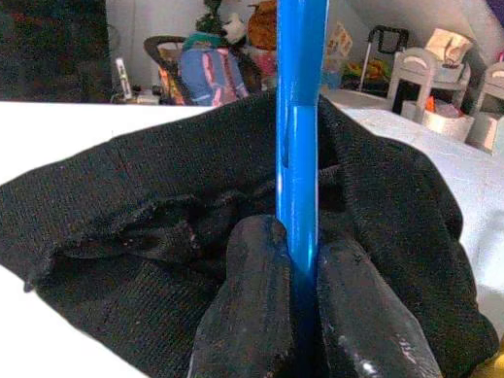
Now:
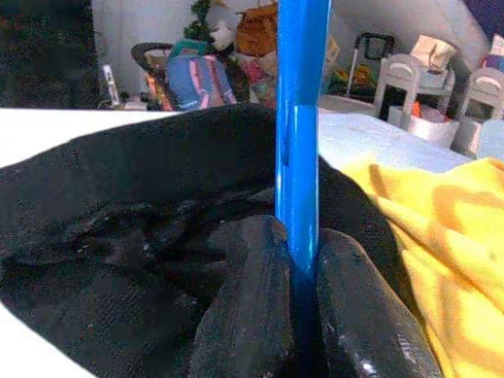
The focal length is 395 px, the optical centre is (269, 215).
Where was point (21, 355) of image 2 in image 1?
[62, 350]
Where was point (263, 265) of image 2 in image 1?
on the gripper
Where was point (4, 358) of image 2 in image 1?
[45, 353]
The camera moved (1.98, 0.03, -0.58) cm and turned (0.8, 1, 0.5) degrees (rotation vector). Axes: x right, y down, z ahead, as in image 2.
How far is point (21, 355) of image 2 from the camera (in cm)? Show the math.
Match in image 1: (62, 350)
Lens distortion: small
With the camera's turn undone = (62, 350) rotated by (-0.8, -1, -0.5) degrees = (53, 359)
Disparity in x = 53 − 21 = 32 px
Pixels from centre = 53 − 269 = -216 px
Depth = (focal length × move right − pixels from centre × move ahead) / disparity = (395 × 1.98 − (-216) × (-0.58)) / 32 = (782.1 − 125.28) / 32 = 656.82 / 32 = 20.5 cm
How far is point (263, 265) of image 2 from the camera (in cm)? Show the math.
Match in image 1: it moves with the camera, so can't triangulate
Depth by eye ≈ 7.4 cm
